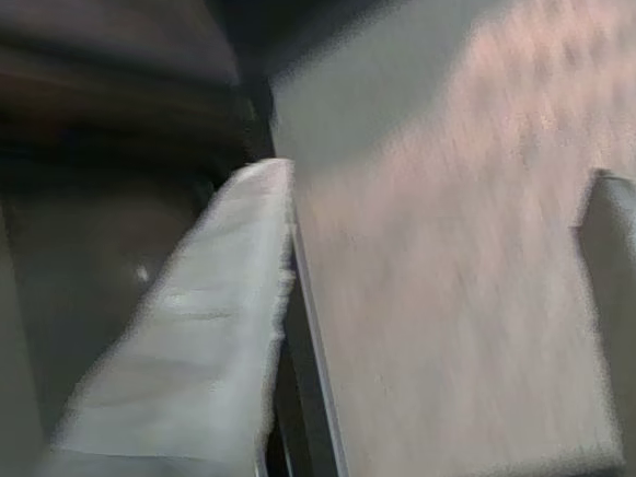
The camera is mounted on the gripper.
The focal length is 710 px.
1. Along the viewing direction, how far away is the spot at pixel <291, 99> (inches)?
I'd estimate 17.4 in.
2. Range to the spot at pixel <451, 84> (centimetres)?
Somewhere near 37.0 cm.
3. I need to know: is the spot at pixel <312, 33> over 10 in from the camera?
Yes
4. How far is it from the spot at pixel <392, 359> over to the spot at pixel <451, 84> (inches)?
Just about 6.1 in.
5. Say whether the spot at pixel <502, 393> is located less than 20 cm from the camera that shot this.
No
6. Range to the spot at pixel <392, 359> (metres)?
Roughly 0.393 m from the viewpoint.
